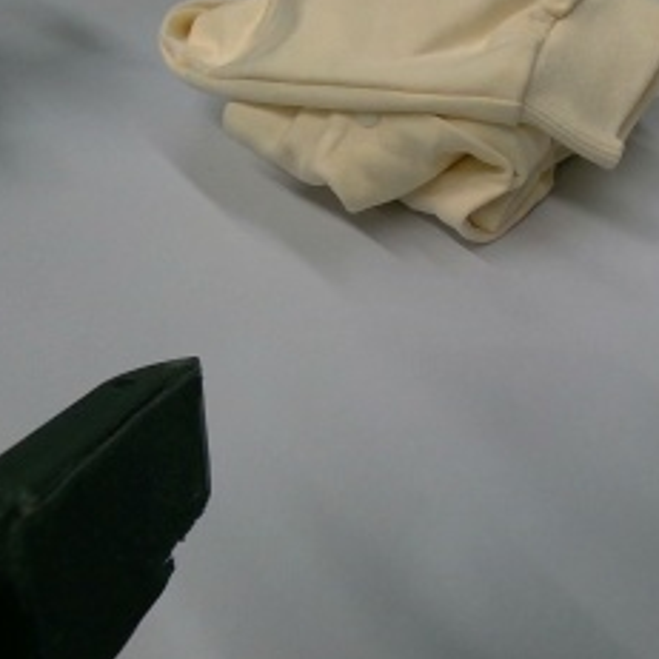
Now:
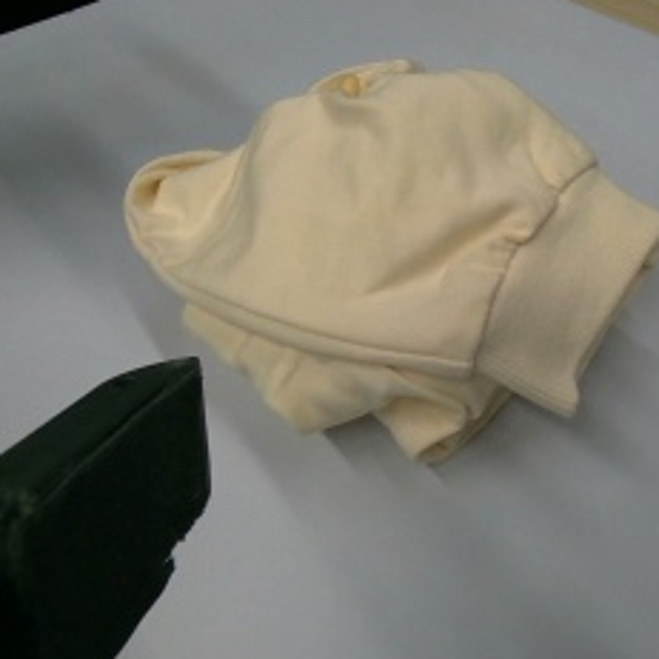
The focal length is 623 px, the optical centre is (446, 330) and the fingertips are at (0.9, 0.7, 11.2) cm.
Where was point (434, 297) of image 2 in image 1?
[479, 52]
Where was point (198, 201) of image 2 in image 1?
[232, 32]
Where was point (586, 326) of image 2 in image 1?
[624, 94]
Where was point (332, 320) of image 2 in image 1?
[381, 74]
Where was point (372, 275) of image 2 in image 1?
[418, 39]
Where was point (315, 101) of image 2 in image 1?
out of view
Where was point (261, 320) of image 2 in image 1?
[308, 89]
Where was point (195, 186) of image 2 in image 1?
[230, 19]
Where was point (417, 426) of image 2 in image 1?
[462, 196]
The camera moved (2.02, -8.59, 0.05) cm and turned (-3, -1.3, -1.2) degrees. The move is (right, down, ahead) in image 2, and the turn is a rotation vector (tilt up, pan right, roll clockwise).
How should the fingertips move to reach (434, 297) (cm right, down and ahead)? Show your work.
Same point in image 1: (479, 52)
Lens distortion: small
Corrected for the turn = (479, 52) rotated by (3, 1.3, 1.2) degrees = (501, 12)
Parallax in y = 12 - 297 = -285 px
Pixels from centre = 12 - 330 = -318 px
Depth = (focal length * move down - pixels from centre * move ahead) / parallax = (623 * (-8.59) - (-318) * 0.05) / (-285) = (-5351.57 - (-15.9)) / (-285) = -5335.67 / (-285) = 18.7 cm
Right of the camera = (x - centre x) * depth / focal length = (434 - 446) * 18.7 / 623 = -0.4 cm
Down from the camera = (y - centre y) * depth / focal length = (297 - 330) * 18.7 / 623 = -1.0 cm
From the fingertips = (right, down, depth) - fingertips = (-0.4, -1.0, 18.7) - (0.9, 0.7, 11.2) = (-1.3, -1.7, 7.5) cm
Between the fingers? no
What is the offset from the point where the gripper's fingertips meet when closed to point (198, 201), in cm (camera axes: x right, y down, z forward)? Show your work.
Same point in image 1: (232, 32)
Lens distortion: small
Corrected for the turn = (232, 32) rotated by (3, 1.3, 1.2) degrees = (249, -11)
Parallax in y = -11 - 201 = -212 px
Pixels from centre = -11 - 330 = -341 px
Depth = (focal length * move down - pixels from centre * move ahead) / parallax = (623 * (-8.59) - (-341) * 0.05) / (-212) = (-5351.57 - (-17.05)) / (-212) = -5334.52 / (-212) = 25.2 cm
Right of the camera = (x - centre x) * depth / focal length = (198 - 446) * 25.2 / 623 = -10.0 cm
Down from the camera = (y - centre y) * depth / focal length = (201 - 330) * 25.2 / 623 = -5.2 cm
From the fingertips = (right, down, depth) - fingertips = (-10.0, -5.2, 25.2) - (0.9, 0.7, 11.2) = (-10.9, -5.9, 14.0) cm
Between the fingers? no
